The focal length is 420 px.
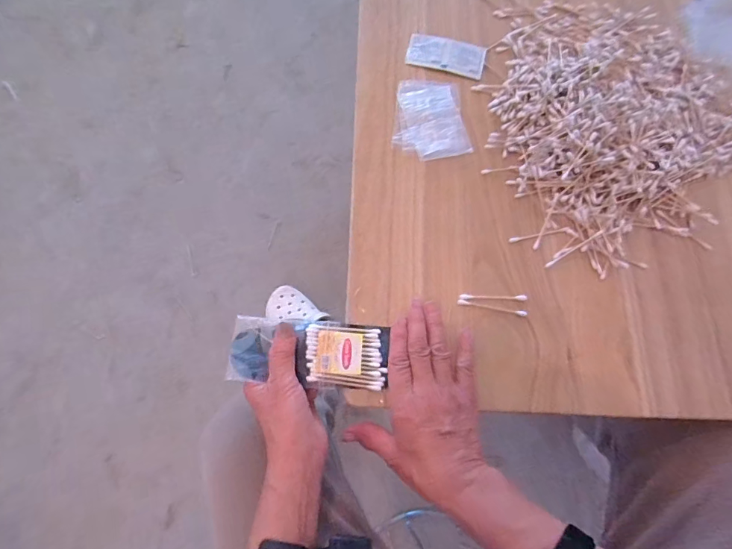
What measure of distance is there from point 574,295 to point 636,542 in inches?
10.13

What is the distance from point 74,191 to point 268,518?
997 millimetres

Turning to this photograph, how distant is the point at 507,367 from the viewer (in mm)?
421

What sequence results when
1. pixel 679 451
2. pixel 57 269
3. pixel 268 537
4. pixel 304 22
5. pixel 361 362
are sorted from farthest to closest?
pixel 304 22
pixel 57 269
pixel 679 451
pixel 361 362
pixel 268 537

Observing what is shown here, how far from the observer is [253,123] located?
3.577 ft

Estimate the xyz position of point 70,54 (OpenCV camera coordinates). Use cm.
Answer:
(-80.5, -60.0, 112.7)

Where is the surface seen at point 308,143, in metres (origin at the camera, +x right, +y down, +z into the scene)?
(-0.149, -0.339, 1.079)

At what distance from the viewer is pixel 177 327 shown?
35.51 inches

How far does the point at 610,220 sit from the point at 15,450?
3.595 feet

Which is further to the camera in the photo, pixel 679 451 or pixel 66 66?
pixel 66 66

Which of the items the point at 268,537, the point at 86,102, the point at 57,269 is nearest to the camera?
the point at 268,537

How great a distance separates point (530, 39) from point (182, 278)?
0.811 m

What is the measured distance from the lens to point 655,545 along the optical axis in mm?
417

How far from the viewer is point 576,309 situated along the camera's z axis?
443 mm

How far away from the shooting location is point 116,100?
3.570 ft

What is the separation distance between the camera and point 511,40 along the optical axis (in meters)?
0.549

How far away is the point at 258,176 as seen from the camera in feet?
3.438

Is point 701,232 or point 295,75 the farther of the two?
point 295,75

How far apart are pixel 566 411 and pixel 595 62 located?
0.412 metres

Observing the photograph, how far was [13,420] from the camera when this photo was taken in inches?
32.75

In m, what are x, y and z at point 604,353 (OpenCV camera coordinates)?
(0.243, 0.081, 0.429)

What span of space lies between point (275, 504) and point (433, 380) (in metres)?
0.168

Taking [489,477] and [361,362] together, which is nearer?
[489,477]
